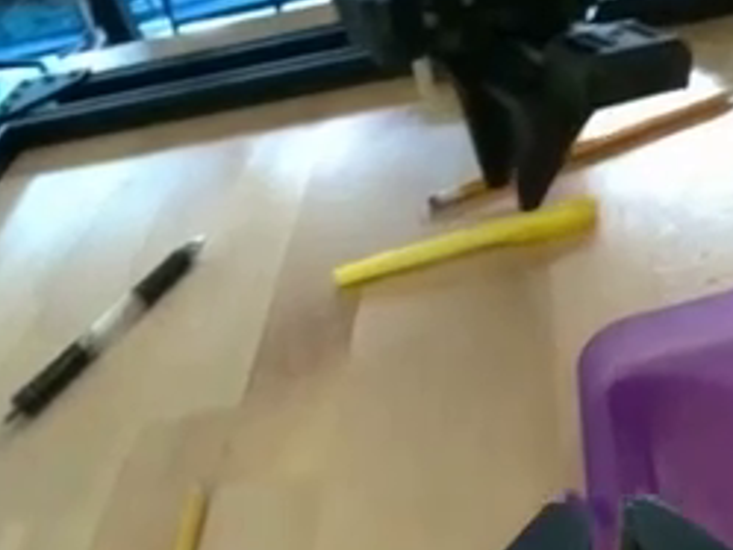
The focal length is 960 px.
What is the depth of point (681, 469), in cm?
34.0
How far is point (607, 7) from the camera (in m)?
0.62
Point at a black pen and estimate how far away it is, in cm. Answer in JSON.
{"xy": [89, 348], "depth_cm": 47.2}
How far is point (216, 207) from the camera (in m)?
0.57
